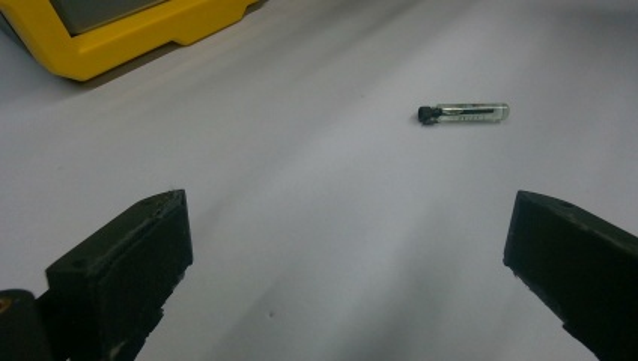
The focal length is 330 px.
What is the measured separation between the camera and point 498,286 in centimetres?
13.5

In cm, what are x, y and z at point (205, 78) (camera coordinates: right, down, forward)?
(-7.1, -6.4, 20.4)

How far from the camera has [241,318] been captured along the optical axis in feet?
0.41

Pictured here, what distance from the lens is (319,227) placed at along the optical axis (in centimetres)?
14.7

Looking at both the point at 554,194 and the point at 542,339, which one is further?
the point at 554,194

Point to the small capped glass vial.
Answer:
(465, 113)

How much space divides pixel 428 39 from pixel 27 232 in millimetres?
263

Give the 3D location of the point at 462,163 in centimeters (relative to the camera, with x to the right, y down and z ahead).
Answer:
(7.6, -0.9, 17.4)

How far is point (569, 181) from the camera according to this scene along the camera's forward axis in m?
0.17

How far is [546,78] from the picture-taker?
8.71 inches

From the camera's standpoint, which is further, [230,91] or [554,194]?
[230,91]

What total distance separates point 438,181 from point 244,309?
11.0 cm

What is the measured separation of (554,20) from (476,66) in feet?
0.37

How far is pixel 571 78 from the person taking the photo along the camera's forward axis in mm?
222

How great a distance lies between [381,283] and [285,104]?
11.5cm

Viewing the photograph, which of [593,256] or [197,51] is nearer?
[593,256]

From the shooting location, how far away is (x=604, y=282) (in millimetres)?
66

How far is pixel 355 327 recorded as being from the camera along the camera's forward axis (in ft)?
0.41
